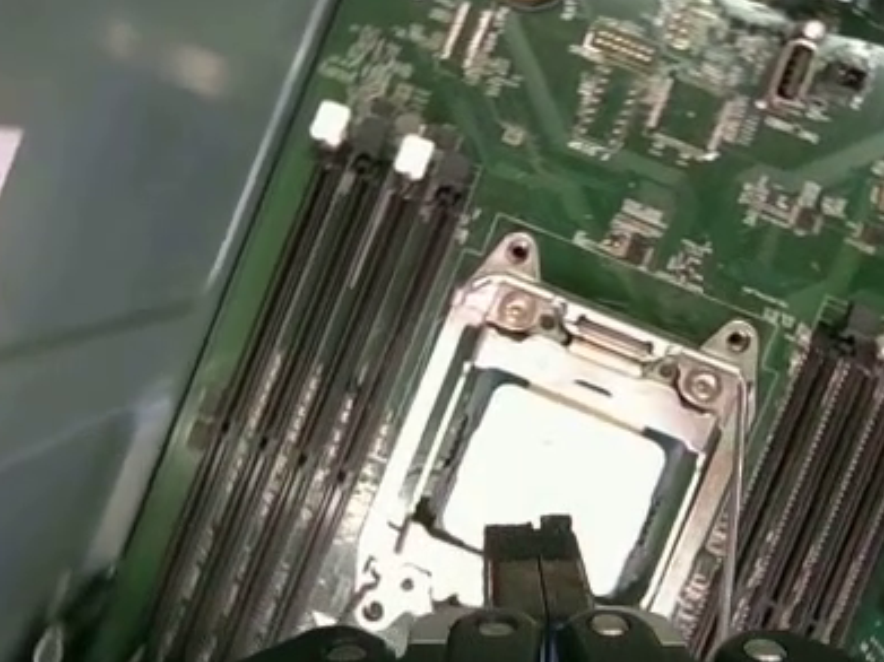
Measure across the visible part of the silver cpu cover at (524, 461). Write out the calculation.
Physical size ≈ 8.2 cm
Endpoints: (405, 416), (731, 540)
Apparent size = sqrt((731 - 405)^2 + (540 - 416)^2) = 349 px
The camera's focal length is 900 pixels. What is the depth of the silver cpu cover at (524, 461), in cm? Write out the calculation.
Distance = focal length * physical size / apparent size = 900 * 8.2 / 349 = 21.1 cm
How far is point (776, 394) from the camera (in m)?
0.21
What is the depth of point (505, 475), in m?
0.21
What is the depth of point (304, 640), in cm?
10.4
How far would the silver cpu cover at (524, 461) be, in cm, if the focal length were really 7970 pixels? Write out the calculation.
Distance = focal length * physical size / apparent size = 7970 * 8.2 / 349 = 187.3 cm
